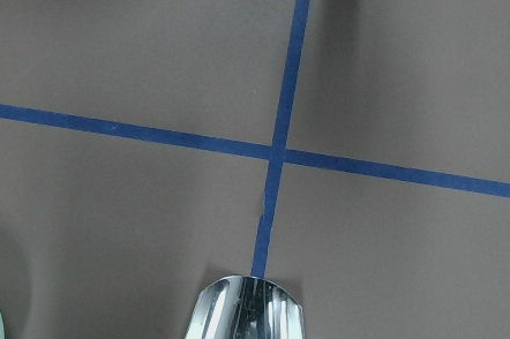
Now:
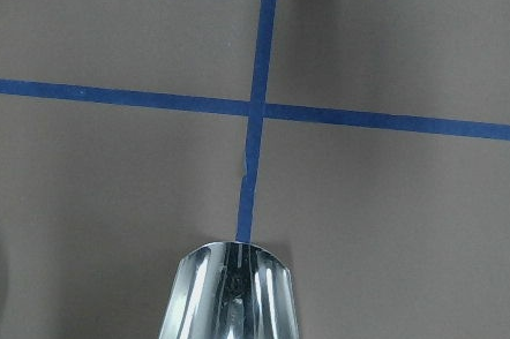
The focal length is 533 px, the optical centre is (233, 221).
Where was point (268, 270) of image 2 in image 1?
[281, 305]
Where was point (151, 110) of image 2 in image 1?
[179, 148]
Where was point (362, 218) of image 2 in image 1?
[370, 261]
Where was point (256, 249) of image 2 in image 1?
[270, 285]
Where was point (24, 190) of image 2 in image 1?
[53, 216]
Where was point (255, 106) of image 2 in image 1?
[276, 151]
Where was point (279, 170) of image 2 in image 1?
[295, 211]
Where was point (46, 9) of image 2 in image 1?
[85, 48]
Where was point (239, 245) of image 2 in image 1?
[254, 279]
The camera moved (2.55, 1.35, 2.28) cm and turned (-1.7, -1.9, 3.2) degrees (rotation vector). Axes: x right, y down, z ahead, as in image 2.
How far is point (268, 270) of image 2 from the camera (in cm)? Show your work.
Same point in image 1: (281, 305)
Lens distortion: small
Corrected for the turn = (281, 305) rotated by (1.7, 1.9, -3.2) degrees = (303, 286)
Shift in x = 303 - 268 = 35 px
Pixels from centre = 303 - 233 = 70 px
Depth = (focal length * move right - pixels from centre * move ahead) / shift = (533 * 2.55 - 70 * 2.28) / 35 = (1359.15 - 159.6) / 35 = 1199.55 / 35 = 34.3 cm
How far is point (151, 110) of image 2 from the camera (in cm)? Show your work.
Same point in image 1: (179, 148)
Lens distortion: small
Corrected for the turn = (179, 148) rotated by (1.7, 1.9, -3.2) degrees = (192, 135)
Shift in x = 192 - 151 = 41 px
Pixels from centre = 192 - 233 = -41 px
Depth = (focal length * move right - pixels from centre * move ahead) / shift = (533 * 2.55 - (-41) * 2.28) / 41 = (1359.15 - (-93.48)) / 41 = 1452.63 / 41 = 35.4 cm
